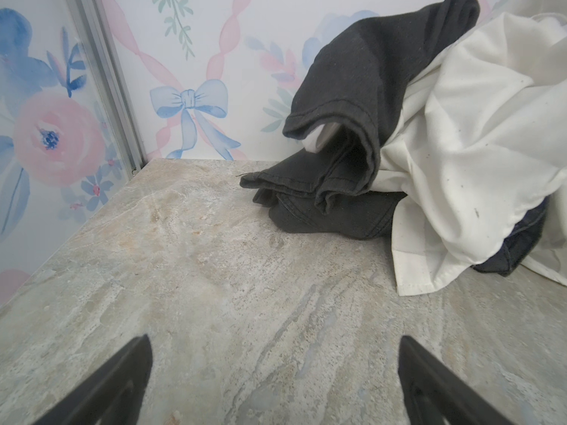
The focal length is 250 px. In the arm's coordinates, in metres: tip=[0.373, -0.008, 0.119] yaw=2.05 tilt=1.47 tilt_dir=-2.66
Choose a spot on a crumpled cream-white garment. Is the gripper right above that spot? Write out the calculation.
Crumpled cream-white garment: pixel (485, 148)
Spot straight below the gripper: below the picture
Offset right in the picture ≈ 0.144 m
Offset up in the picture ≈ 0.108 m
Picture right, in the arm's axes = (cos(yaw), sin(yaw)) = (cos(2.05), sin(2.05)) = (-0.461, 0.887)
Picture up, in the arm's axes = (-sin(yaw), cos(yaw)) = (-0.887, -0.461)
Move = offset right × picture right + offset up × picture up = 0.144 × (-0.461, 0.887) + 0.108 × (-0.887, -0.461) = (-0.162, 0.078) m
Target = tip + move = (0.373, -0.008) + (-0.162, 0.078) = (0.211, 0.070) m
Length of the move = √((-0.162)² + 0.078²) = 0.180 m
Lined up (within 0.02 m)? 0.180 ≥ 0.02, so no
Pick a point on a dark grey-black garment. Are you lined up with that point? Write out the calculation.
Dark grey-black garment: pixel (354, 70)
Spot straight below the gripper: below the picture
Offset right in the picture ≈ 0.070 m
Offset up in the picture ≈ 0.176 m
Picture right, in the arm's axes = (cos(yaw), sin(yaw)) = (cos(2.05), sin(2.05)) = (-0.461, 0.887)
Picture up, in the arm's axes = (-sin(yaw), cos(yaw)) = (-0.887, -0.461)
Move = offset right × picture right + offset up × picture up = 0.070 × (-0.461, 0.887) + 0.176 × (-0.887, -0.461) = (-0.188, -0.019) m
Target = tip + move = (0.373, -0.008) + (-0.188, -0.019) = (0.185, -0.027) m
Length of the move = √((-0.188)² + (-0.019)²) = 0.189 m
Lined up (within 0.02 m)? 0.189 ≥ 0.02, so no
